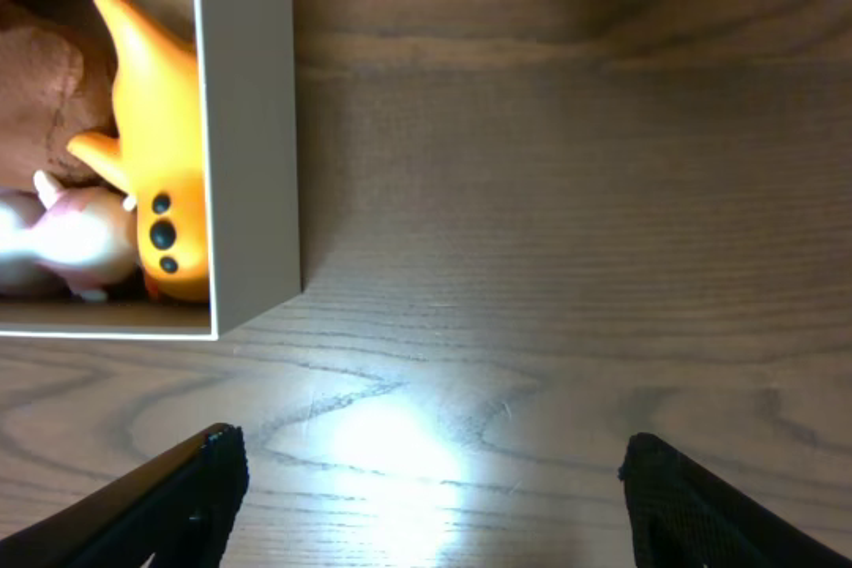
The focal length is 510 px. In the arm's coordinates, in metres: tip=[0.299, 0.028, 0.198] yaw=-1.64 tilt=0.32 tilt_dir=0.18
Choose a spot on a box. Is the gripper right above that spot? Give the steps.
Box: at (243, 29)
Where the gripper would land: (461, 300)
Error right in the image: about -0.097 m
Error up in the image: about 0.131 m
Image right, in the arm's axes = (cos(yaw), sin(yaw)) = (cos(-1.64), sin(-1.64)) = (-0.069, -0.998)
Image up, in the arm's axes = (-sin(yaw), cos(yaw)) = (0.998, -0.069)
Move = error right * image right + error up * image up = -0.097 * (-0.069, -0.998) + 0.131 * (0.998, -0.069) = (0.137, 0.088) m
Goal = tip + move = (0.299, 0.028) + (0.137, 0.088) = (0.436, 0.116) m
Distance to move = sqrt(0.137^2 + 0.088^2) = 0.163 m
Lined up (within 0.02 m)? 0.163 >= 0.02, so no
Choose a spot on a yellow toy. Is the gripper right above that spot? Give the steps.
Yellow toy: at (149, 163)
Where the gripper would land: (461, 300)
Error right in the image: about -0.147 m
Error up in the image: about 0.073 m
Image right, in the arm's axes = (cos(yaw), sin(yaw)) = (cos(-1.64), sin(-1.64)) = (-0.069, -0.998)
Image up, in the arm's axes = (-sin(yaw), cos(yaw)) = (0.998, -0.069)
Move = error right * image right + error up * image up = -0.147 * (-0.069, -0.998) + 0.073 * (0.998, -0.069) = (0.083, 0.142) m
Goal = tip + move = (0.299, 0.028) + (0.083, 0.142) = (0.382, 0.170) m
Distance to move = sqrt(0.083^2 + 0.142^2) = 0.164 m
Lined up (within 0.02 m)? 0.164 >= 0.02, so no
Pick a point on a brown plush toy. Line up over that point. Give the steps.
Brown plush toy: at (22, 73)
Where the gripper would land: (461, 300)
Error right in the image: about -0.195 m
Error up in the image: about 0.111 m
Image right, in the arm's axes = (cos(yaw), sin(yaw)) = (cos(-1.64), sin(-1.64)) = (-0.069, -0.998)
Image up, in the arm's axes = (-sin(yaw), cos(yaw)) = (0.998, -0.069)
Move = error right * image right + error up * image up = -0.195 * (-0.069, -0.998) + 0.111 * (0.998, -0.069) = (0.124, 0.187) m
Goal = tip + move = (0.299, 0.028) + (0.124, 0.187) = (0.423, 0.215) m
Distance to move = sqrt(0.124^2 + 0.187^2) = 0.224 m
Lined up to begin with (within 0.02 m)? 0.224 >= 0.02, so no
